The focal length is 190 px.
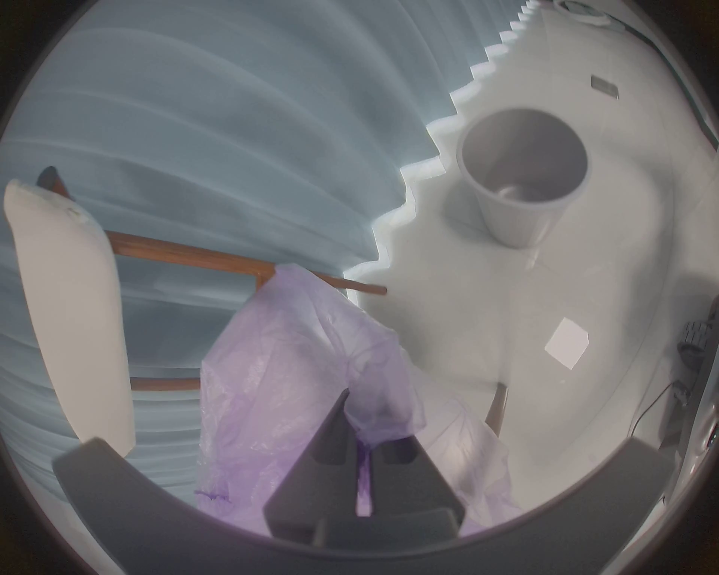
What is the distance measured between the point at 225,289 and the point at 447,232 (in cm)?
57.5

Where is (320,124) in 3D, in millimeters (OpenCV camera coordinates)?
(-72, -307, 290)

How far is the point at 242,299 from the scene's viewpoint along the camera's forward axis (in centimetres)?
40.9

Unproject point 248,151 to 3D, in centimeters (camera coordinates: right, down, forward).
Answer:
(-22.4, -27.9, 31.0)

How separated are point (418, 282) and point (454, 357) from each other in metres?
0.226

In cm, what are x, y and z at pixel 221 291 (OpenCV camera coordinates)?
(-29.4, 0.5, 36.3)

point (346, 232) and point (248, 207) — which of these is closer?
point (248, 207)

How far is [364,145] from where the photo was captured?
400mm

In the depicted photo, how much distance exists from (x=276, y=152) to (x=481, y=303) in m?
0.580

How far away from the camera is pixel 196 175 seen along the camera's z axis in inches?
8.84

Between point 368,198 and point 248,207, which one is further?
point 368,198

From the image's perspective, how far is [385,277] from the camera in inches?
24.07

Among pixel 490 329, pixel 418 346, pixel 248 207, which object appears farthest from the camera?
pixel 418 346

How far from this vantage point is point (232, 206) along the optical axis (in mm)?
300

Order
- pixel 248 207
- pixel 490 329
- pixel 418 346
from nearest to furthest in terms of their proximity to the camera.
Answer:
pixel 248 207 → pixel 490 329 → pixel 418 346

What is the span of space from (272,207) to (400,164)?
0.449 metres

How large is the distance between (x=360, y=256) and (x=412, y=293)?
187mm

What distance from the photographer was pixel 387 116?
394 mm

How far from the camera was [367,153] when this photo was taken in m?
0.404

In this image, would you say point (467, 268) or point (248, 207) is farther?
point (467, 268)

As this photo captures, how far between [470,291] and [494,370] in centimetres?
19.9

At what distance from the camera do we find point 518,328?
0.359 metres

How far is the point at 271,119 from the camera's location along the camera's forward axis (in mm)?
263
